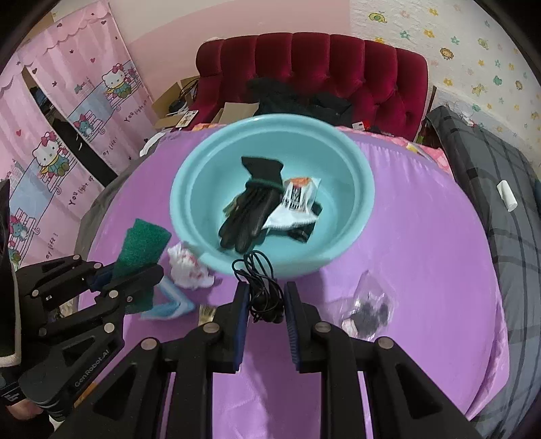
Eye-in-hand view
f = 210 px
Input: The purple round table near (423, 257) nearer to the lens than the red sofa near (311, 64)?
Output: Yep.
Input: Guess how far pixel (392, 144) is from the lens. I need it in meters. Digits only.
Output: 0.367
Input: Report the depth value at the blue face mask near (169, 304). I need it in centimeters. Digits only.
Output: 25.3
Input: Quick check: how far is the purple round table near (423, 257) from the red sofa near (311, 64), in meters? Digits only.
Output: 0.978
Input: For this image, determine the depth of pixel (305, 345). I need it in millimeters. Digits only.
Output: 72
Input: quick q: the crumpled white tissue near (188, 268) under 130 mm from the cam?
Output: Nope.
